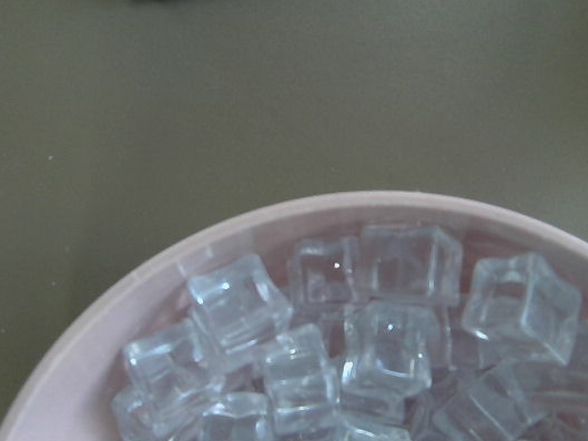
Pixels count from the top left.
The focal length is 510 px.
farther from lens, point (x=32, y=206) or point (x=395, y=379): Point (x=32, y=206).
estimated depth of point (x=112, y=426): 6 in.
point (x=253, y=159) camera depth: 9 in.
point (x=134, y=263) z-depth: 9 in.
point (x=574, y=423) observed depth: 6 in.
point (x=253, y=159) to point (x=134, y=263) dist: 3 in.
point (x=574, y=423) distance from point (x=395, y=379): 2 in.
